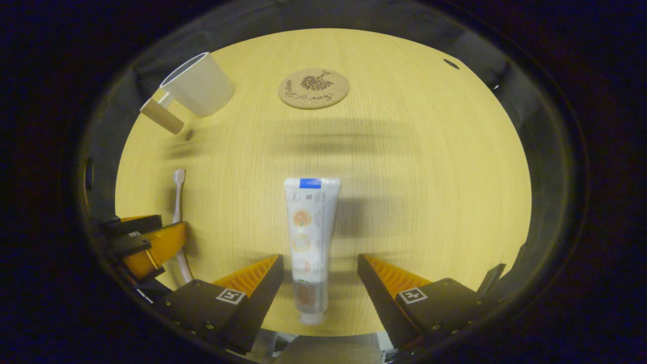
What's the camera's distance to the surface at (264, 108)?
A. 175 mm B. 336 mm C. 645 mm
A
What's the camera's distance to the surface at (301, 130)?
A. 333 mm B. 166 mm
B
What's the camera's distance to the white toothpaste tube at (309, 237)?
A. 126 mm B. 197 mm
A
